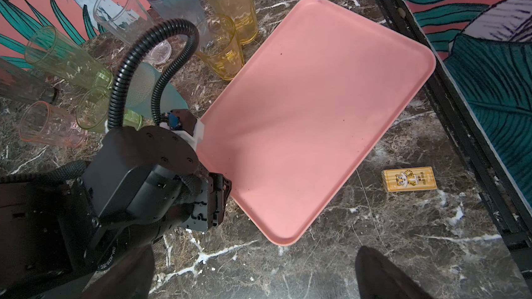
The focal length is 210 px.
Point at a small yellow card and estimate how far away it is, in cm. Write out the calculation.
Pixel: (409, 180)
Endpoints: (408, 168), (410, 190)
Apparent span = √((410 − 408)² + (190 − 168)²) = 22 px
Physical span ≈ 2.9 cm
Depth = focal length × physical span ÷ apparent span = 210 × 2.9 ÷ 22 = 27.7 cm
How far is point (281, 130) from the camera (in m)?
0.379
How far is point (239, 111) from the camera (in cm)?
41.3
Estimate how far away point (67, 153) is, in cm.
52.0
